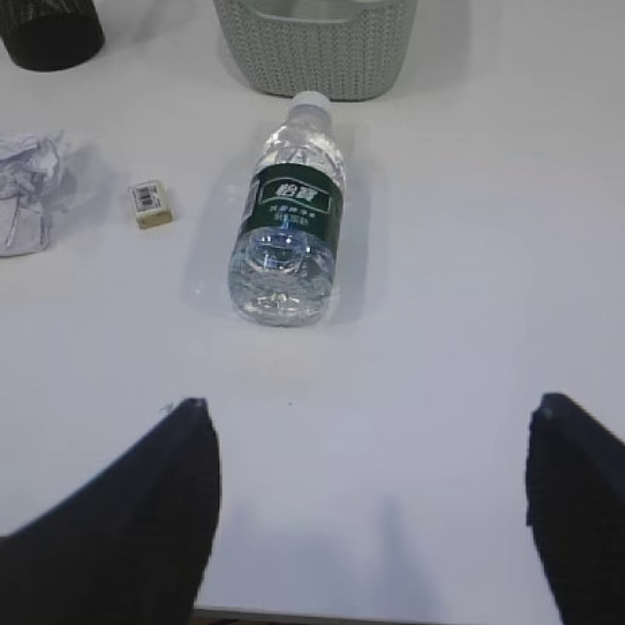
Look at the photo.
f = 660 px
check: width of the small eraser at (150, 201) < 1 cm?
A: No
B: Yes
A
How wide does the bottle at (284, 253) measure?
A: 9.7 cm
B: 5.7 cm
B
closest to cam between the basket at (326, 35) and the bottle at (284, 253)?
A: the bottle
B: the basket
A
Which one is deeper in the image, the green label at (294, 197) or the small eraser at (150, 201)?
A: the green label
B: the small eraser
B
